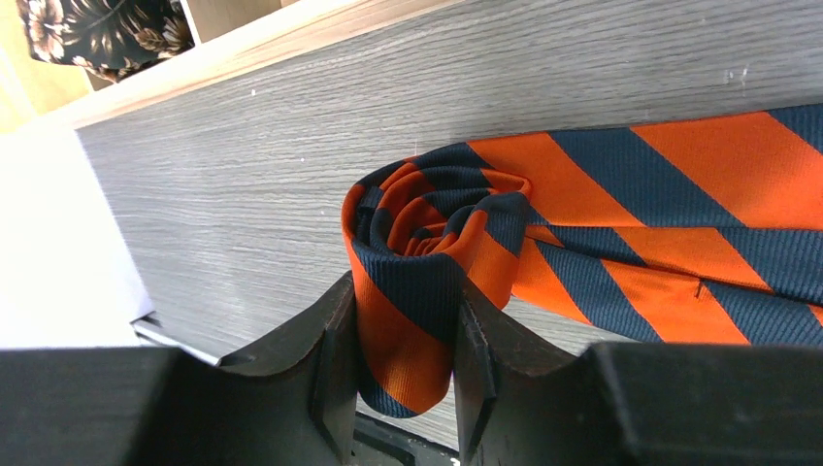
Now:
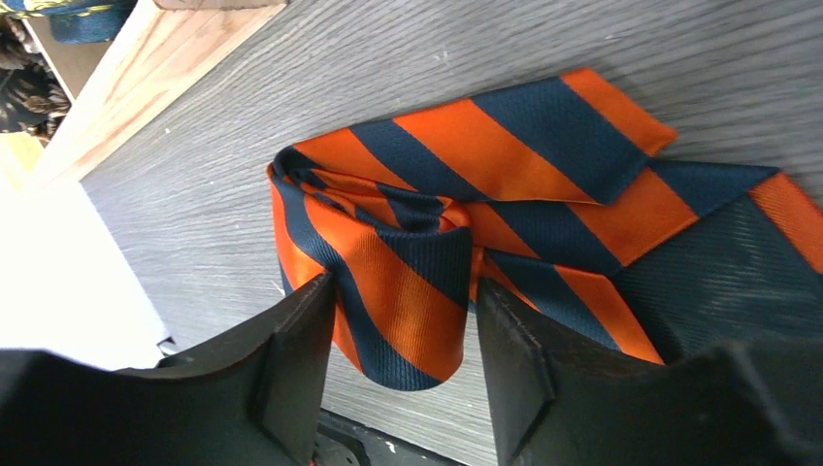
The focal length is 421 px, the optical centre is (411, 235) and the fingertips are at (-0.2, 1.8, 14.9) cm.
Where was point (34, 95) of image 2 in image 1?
[148, 28]
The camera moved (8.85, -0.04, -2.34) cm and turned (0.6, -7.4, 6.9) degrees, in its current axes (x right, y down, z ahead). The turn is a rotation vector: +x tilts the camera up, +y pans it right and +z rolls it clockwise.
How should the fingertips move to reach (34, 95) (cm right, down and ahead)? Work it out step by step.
In image 1: (148, 28)
Lens distortion: small
Corrected for the turn = (148, 28) rotated by (-0.6, 7.4, -6.9) degrees = (199, 75)
Shift in x = 199 − 34 = 165 px
Pixels from centre = 199 − 411 = -212 px
Depth = (focal length × move right − pixels from centre × move ahead) / shift = (421 × 8.85 − (-212) × (-2.34)) / 165 = (3725.85 − 496.08) / 165 = 3229.77 / 165 = 19.6 cm
Right of the camera ≈ -17.8 cm
Down from the camera ≈ -6.6 cm
From the fingertips = (right, down, depth) − fingertips = (-17.8, -6.6, 19.6) − (-0.2, 1.8, 14.9) = (-17.6, -8.4, 4.7) cm
Would closing now pinch that exact spot? no
